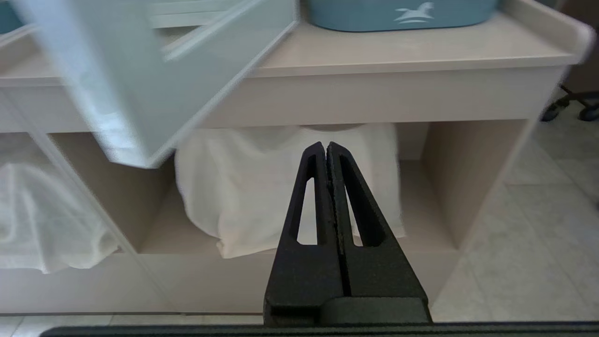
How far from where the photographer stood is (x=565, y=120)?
1690 mm

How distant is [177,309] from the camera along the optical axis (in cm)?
101.7

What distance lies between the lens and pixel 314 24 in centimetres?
53.8

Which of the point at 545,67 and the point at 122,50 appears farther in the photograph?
the point at 545,67

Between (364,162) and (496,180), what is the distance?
0.829 feet

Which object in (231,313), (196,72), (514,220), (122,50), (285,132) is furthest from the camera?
(514,220)

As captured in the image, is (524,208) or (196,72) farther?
(524,208)

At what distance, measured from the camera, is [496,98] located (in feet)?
1.509

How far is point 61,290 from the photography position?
931 mm

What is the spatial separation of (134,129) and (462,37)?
48.2 centimetres

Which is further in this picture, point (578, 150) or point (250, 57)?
point (578, 150)

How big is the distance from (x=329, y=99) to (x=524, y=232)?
1217mm

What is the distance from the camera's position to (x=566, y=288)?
3.548 feet

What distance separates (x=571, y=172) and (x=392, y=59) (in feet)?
5.092

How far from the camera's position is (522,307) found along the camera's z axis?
104.1cm

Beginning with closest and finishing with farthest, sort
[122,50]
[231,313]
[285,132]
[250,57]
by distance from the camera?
[122,50] → [250,57] → [285,132] → [231,313]

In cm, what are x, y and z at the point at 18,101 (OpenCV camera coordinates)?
(-44.3, -10.4, 47.7)

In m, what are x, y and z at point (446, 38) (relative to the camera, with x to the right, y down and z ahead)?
(0.227, -0.202, 0.474)

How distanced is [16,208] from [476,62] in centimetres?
104.6

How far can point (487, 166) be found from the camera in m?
0.609

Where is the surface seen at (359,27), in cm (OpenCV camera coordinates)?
(9.6, -23.1, 50.2)

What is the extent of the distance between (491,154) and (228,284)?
2.442ft

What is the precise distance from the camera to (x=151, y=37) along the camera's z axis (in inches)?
9.17
